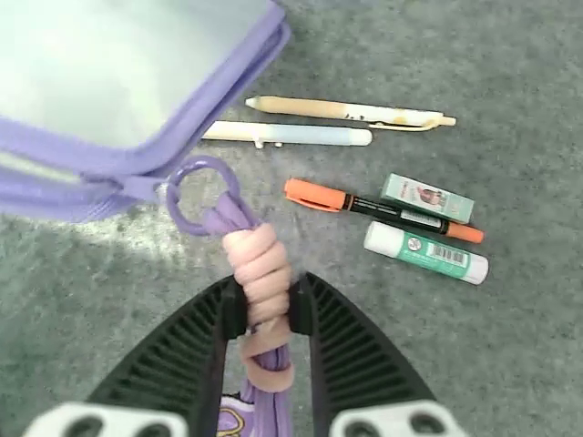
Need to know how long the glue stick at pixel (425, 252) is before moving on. It's 82 mm long.
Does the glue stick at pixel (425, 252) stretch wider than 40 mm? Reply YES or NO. NO.
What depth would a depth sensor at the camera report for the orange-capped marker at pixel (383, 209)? Its depth is about 276 mm.
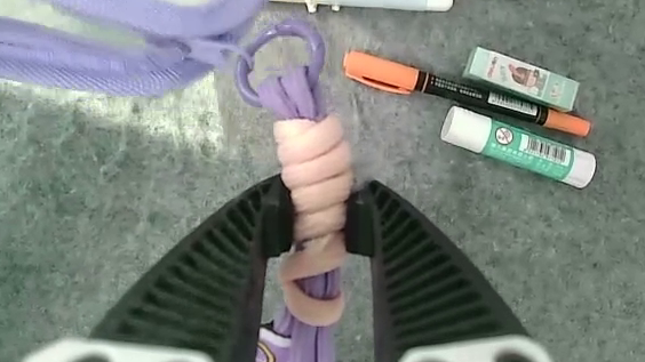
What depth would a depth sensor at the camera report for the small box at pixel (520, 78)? Its depth is about 271 mm.
